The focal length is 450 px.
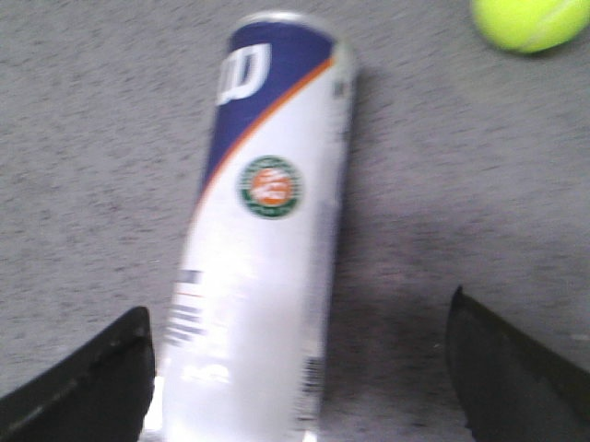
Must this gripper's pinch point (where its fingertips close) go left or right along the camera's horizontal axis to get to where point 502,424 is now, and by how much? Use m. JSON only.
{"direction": "right", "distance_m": 0.038}

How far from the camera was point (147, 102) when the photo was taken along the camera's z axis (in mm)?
307

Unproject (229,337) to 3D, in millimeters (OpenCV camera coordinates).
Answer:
(-26, 53, 190)

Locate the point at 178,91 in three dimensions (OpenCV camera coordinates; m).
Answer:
(-0.077, -0.080, 0.308)

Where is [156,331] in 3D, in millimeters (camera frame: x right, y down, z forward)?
(-79, 70, 264)

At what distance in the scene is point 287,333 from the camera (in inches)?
7.71

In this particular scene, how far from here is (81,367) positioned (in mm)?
84

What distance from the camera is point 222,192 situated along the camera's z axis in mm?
210

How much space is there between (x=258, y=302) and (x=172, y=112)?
0.165 meters

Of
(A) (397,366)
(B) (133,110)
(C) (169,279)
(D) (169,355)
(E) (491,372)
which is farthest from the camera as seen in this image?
(B) (133,110)

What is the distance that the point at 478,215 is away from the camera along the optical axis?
10.68 inches

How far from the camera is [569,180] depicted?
10.80 inches

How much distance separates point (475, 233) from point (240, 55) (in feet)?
0.548

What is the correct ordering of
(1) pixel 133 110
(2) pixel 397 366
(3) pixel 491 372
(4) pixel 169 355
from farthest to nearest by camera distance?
(1) pixel 133 110, (2) pixel 397 366, (4) pixel 169 355, (3) pixel 491 372

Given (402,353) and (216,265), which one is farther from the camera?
(402,353)

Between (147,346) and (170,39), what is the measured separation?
26.7cm

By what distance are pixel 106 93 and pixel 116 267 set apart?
0.397ft

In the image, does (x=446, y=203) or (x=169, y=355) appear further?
(x=446, y=203)

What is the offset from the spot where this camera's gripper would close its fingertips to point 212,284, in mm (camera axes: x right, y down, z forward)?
(-38, 1, 81)

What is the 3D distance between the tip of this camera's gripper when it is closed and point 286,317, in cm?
8.2

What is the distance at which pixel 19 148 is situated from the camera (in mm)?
302

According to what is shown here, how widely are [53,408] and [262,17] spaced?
21.1cm

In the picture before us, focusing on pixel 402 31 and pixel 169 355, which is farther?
pixel 402 31

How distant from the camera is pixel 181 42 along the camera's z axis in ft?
1.048

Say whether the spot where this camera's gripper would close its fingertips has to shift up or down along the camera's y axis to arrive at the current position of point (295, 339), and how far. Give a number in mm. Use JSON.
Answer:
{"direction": "down", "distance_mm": 24}

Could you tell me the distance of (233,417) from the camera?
0.183 m

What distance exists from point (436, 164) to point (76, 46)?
261mm
